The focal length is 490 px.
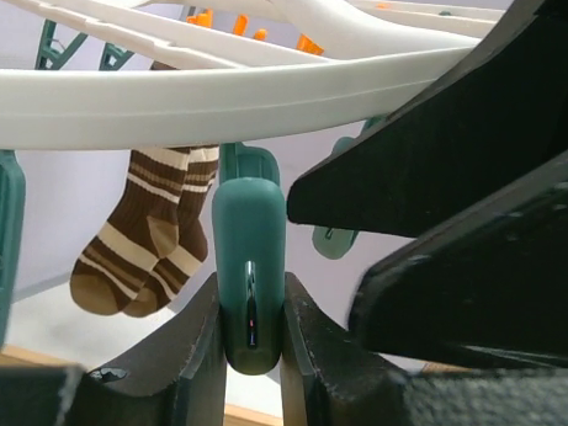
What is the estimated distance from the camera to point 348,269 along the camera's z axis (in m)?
0.73

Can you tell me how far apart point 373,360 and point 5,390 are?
0.202 ft

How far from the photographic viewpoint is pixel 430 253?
0.08 m

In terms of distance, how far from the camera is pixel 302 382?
0.07 m

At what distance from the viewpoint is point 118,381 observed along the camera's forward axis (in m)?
0.07

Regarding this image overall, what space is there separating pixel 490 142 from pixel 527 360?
5.7 cm

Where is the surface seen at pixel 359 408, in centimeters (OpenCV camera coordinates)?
(0.7, 1.7, 4.3)

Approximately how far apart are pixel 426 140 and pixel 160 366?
83 millimetres

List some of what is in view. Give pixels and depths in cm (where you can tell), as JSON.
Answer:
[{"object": "hanger", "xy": [168, 91]}, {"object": "teal clothespin", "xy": [250, 227], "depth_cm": 12.3}]

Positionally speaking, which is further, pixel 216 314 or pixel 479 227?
pixel 216 314

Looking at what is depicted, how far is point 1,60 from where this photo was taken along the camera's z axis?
1.581 ft

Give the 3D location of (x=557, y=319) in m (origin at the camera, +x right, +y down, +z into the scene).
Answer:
(0.041, 0.016, 0.074)

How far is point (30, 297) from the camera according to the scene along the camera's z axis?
67.5 centimetres

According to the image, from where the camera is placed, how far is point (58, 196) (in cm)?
68.0

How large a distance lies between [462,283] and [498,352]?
0.044ft

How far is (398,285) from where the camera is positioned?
0.255 ft

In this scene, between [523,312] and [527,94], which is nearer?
[523,312]

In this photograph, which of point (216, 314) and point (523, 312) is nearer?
point (523, 312)
